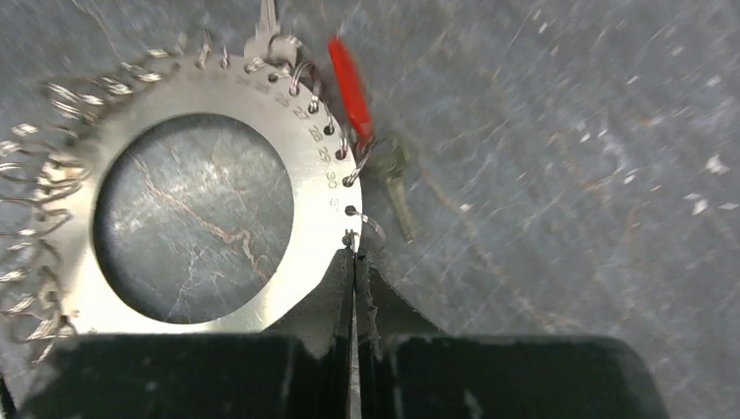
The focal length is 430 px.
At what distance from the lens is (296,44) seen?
0.641 feet

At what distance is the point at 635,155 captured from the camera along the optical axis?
222 mm

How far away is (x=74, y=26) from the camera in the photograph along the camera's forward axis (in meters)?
0.186

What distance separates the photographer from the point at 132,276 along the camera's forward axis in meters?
0.181

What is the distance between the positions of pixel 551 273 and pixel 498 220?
0.037m

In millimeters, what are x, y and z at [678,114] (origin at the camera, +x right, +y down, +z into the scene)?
(164, -50, 228)

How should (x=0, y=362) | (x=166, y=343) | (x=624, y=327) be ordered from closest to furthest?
(x=166, y=343) → (x=0, y=362) → (x=624, y=327)

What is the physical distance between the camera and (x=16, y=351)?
17.1 cm

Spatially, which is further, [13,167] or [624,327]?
[624,327]

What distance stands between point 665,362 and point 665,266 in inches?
1.89

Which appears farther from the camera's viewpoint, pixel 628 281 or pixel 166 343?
pixel 628 281

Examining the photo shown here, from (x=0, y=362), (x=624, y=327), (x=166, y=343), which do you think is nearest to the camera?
(x=166, y=343)

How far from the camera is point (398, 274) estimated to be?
0.198m

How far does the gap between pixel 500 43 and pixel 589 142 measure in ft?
0.222

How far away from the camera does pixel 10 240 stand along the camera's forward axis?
0.573ft

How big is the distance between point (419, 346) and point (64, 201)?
7.74 inches

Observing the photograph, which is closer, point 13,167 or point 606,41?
point 13,167

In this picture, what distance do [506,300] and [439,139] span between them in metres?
0.084

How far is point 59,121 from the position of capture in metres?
0.181

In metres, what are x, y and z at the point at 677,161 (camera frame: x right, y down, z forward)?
(0.161, -0.025, 0.225)

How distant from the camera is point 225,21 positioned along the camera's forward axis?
19.6cm

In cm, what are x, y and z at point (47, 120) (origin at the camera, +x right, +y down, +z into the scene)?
(-14.1, -3.9, 18.1)

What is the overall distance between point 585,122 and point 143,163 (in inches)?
8.46
